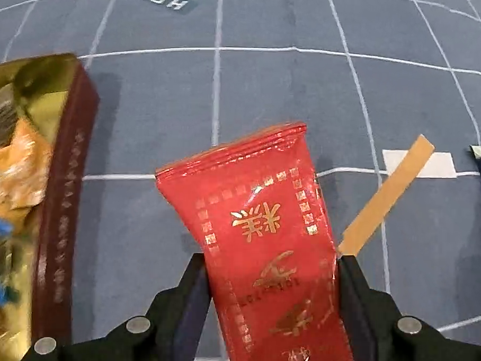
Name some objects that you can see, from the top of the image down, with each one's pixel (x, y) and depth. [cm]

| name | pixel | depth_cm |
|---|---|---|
| white paper piece | [439, 165] | 26.1 |
| yellow strip | [373, 213] | 23.5 |

